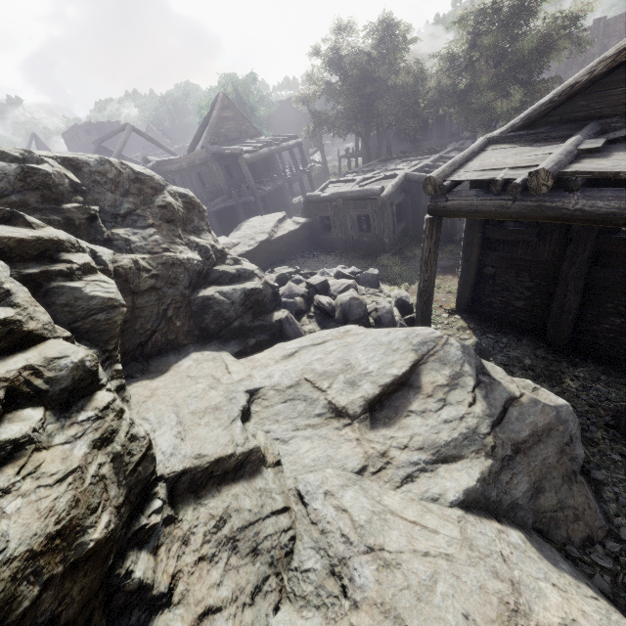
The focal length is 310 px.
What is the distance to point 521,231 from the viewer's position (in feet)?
25.9

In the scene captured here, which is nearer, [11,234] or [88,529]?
[88,529]

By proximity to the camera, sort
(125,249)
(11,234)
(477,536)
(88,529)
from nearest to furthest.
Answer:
(88,529) → (11,234) → (477,536) → (125,249)

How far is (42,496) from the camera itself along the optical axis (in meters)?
2.25

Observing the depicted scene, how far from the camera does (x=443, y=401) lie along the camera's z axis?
5.61 meters

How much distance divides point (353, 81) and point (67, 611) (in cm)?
3067

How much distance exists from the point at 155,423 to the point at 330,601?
10.1 feet

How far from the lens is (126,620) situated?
282 centimetres

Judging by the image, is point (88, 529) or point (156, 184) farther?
point (156, 184)

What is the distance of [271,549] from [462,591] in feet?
7.00

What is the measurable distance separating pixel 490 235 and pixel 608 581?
729 cm

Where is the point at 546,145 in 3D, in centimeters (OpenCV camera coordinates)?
(497, -358, 667)

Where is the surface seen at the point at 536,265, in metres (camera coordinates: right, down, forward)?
(5.70, -1.21, 7.98)

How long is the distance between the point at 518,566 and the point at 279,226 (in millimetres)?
15612

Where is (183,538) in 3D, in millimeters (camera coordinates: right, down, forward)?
(-1470, 2558, 3551)

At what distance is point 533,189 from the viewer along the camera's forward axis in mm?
5645

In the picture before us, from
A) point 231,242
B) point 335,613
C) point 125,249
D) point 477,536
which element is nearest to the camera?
point 335,613

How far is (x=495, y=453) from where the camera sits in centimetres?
502

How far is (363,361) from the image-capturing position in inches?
245

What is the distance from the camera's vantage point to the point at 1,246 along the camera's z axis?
344cm

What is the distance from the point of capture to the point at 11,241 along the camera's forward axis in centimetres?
354

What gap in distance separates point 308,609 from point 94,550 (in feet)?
7.70
